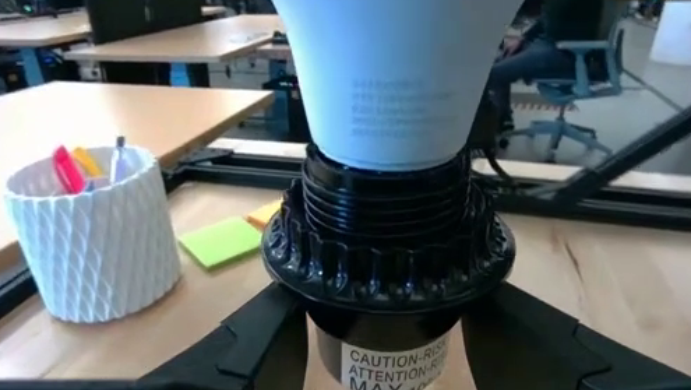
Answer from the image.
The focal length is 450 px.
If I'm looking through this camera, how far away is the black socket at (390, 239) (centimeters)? 8.1 centimeters
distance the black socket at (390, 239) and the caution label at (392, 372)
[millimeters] 33 millimeters
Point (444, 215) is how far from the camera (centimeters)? 8.3 centimeters
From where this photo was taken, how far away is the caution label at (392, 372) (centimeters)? 9.5 centimeters
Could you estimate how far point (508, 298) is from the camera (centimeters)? 8.5 centimeters
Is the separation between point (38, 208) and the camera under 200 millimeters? no
